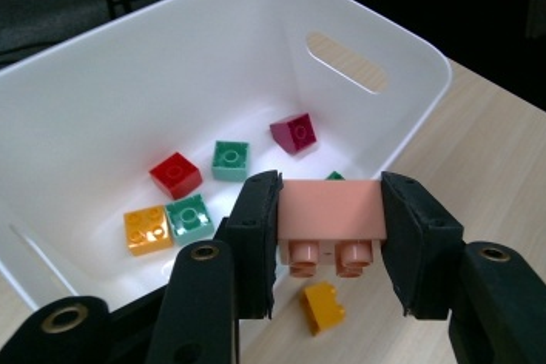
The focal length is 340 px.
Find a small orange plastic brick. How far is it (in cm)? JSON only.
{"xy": [323, 310], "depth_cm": 24.1}
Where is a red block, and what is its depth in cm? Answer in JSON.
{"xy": [176, 175], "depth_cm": 29.4}
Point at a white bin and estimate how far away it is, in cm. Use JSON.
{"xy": [181, 79], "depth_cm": 27.2}
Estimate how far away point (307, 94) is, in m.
0.34
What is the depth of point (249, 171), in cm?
32.3
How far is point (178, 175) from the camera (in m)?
0.29
